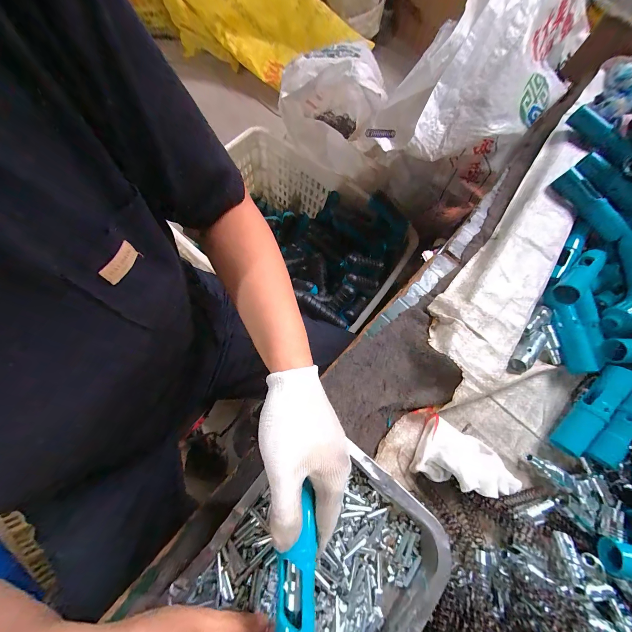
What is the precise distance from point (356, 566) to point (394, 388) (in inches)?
6.95

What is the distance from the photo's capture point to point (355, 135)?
0.802 meters

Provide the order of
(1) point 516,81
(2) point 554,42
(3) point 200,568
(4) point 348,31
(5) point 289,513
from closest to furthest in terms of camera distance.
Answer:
(5) point 289,513, (3) point 200,568, (1) point 516,81, (2) point 554,42, (4) point 348,31

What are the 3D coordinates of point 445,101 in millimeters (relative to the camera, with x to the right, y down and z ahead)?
(219, -362, 453)

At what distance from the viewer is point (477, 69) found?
438 mm

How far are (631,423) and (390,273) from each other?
429 millimetres

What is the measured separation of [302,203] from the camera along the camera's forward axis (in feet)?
3.058

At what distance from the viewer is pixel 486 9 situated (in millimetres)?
438

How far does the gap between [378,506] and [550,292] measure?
13.51 inches

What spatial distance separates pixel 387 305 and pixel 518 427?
223 mm

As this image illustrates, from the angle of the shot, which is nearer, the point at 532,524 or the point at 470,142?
the point at 532,524

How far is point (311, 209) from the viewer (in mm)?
933

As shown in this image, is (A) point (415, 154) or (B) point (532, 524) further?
(A) point (415, 154)

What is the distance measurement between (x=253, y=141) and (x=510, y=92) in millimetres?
675

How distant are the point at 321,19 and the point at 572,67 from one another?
40.59 inches

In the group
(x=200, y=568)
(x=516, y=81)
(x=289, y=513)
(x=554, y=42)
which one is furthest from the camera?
(x=554, y=42)

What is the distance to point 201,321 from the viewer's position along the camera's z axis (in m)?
0.399

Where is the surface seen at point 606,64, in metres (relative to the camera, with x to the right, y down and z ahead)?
(0.561, -0.487, 0.520)

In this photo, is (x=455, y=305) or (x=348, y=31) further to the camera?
(x=348, y=31)

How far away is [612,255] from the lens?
15.52 inches

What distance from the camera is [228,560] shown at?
0.813ft

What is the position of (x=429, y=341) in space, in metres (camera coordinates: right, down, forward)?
(0.142, 0.032, 0.336)

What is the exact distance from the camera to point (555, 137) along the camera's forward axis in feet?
1.548
